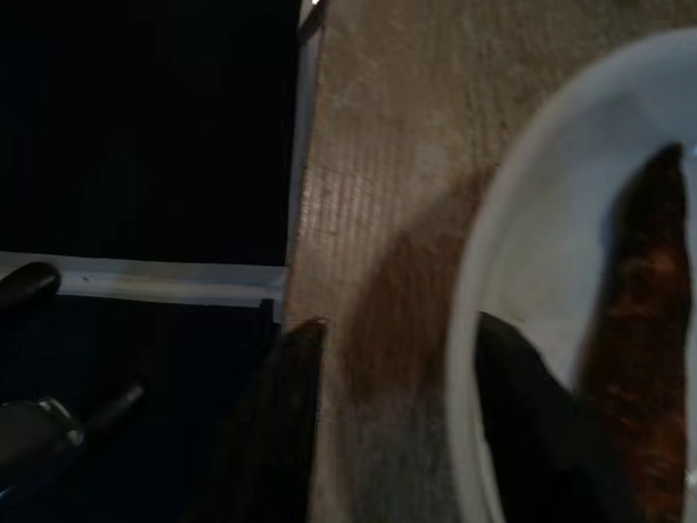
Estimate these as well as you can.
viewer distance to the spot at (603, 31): 175mm
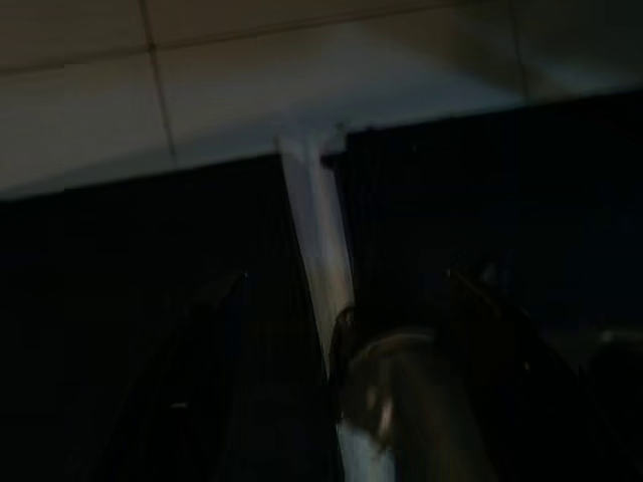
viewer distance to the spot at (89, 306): 483mm
